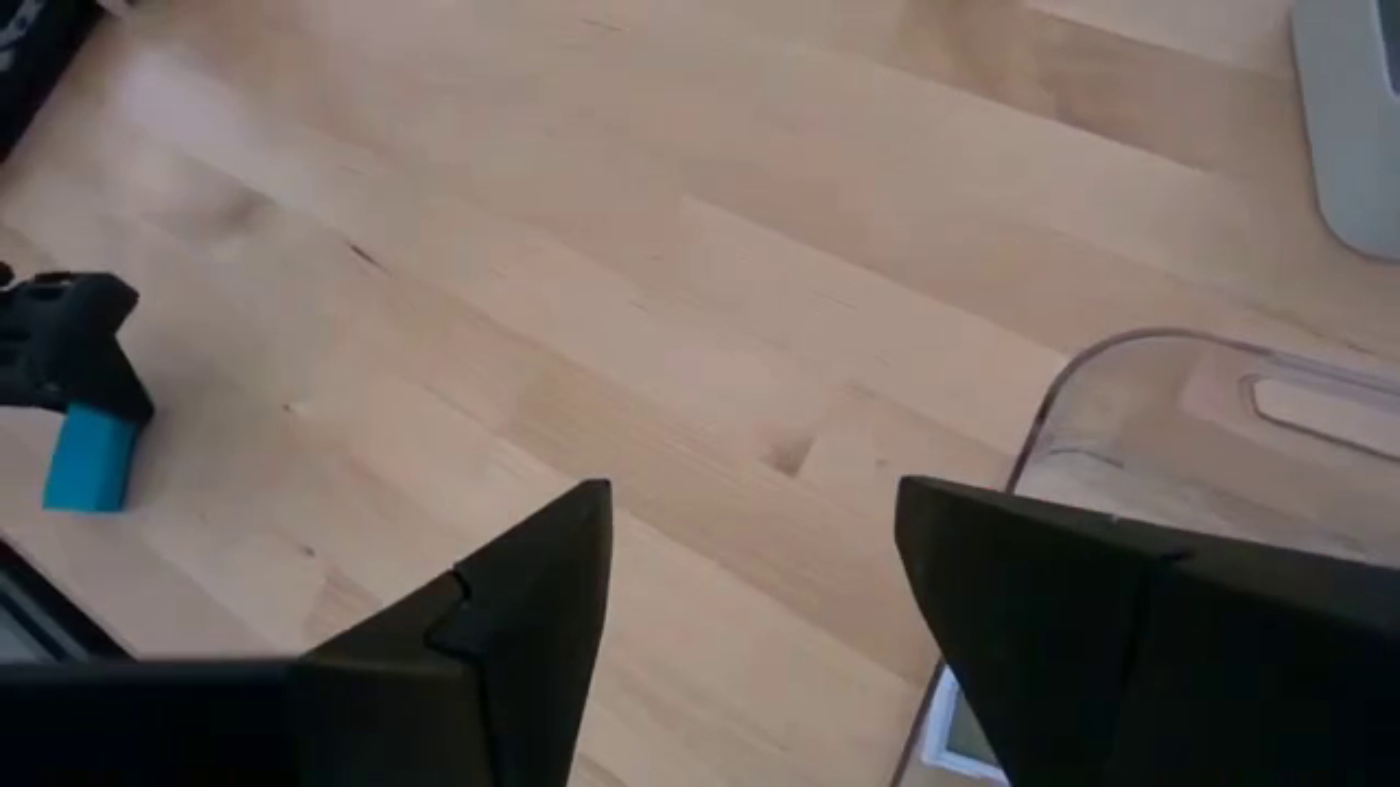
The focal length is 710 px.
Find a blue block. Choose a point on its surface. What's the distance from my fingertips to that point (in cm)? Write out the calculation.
Where the fingertips would meet: pixel (768, 514), depth ≈ 10.9 cm
Blue block: pixel (90, 466), depth ≈ 36.3 cm
Forward = object depth − fingertip depth = 36.3 − 10.9 = 25.4 cm
Right of the fingertips ≈ -32.5 cm
Down from the fingertips ≈ 2.0 cm
Distance = √(forward² + right² + down²) = √(25.4² + (-32.5)² + 2.0²) = 41.3 cm
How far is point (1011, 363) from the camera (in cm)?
28.5
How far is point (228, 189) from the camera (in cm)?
40.6
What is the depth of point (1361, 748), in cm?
4.0
